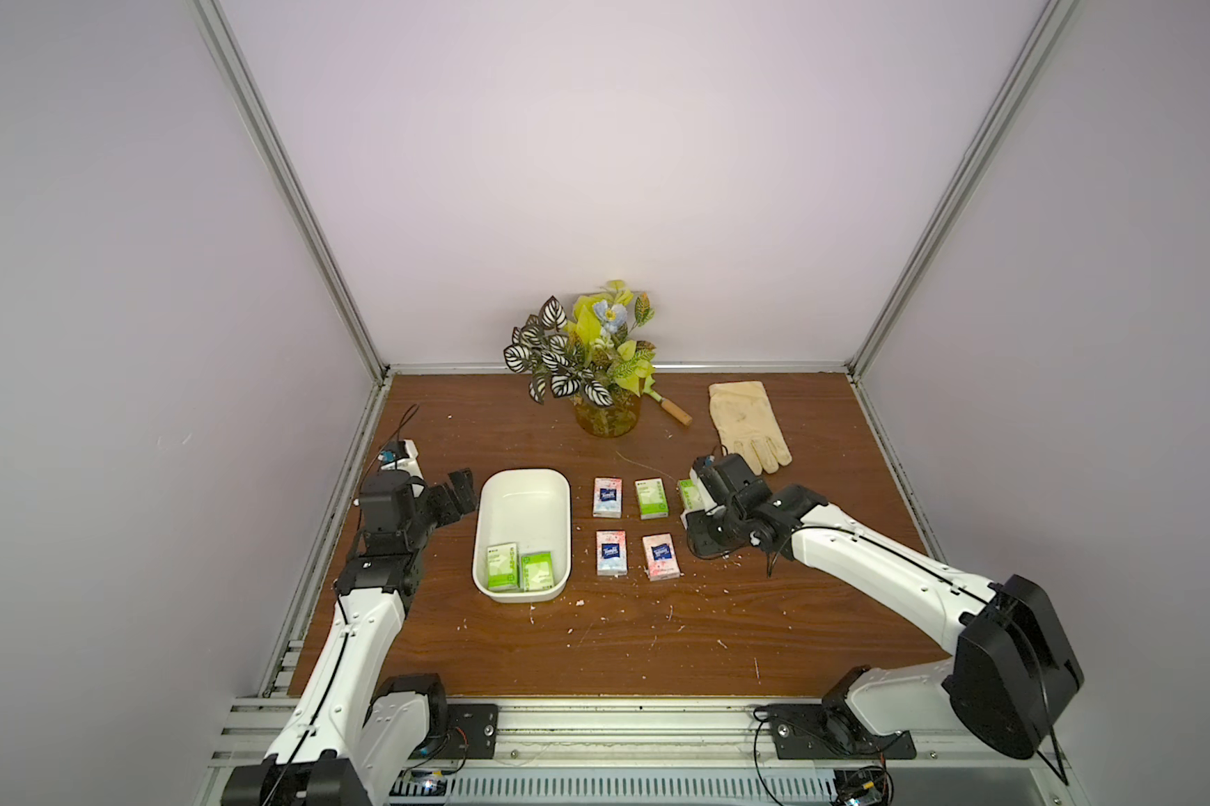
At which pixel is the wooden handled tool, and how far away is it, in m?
(677, 413), 1.129 m
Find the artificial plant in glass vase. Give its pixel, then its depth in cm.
(592, 354), 94.5 cm
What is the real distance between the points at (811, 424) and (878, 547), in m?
0.654
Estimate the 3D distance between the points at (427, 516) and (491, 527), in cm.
27.3
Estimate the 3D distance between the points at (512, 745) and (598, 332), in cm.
70.4
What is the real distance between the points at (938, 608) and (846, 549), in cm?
9.4
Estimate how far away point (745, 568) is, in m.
0.916
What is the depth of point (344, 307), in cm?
109.9
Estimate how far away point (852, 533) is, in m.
0.537
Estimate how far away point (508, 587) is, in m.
0.877
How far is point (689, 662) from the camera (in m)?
0.810
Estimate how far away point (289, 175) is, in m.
0.887
